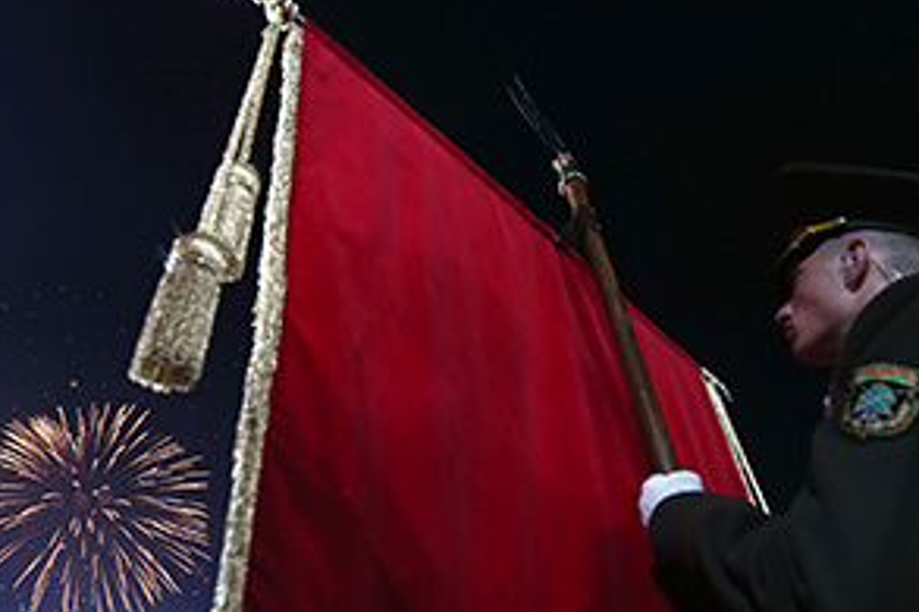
In this image, the depth of the red flag at (468, 466) is roughly 108.1 cm.
In this image, the depth of the gold tassel at (208, 249) is roughly 95.0 cm.
distance from the red flag at (468, 466) to the soldier's peaked cap at (886, 208) is roughly 68.2 cm
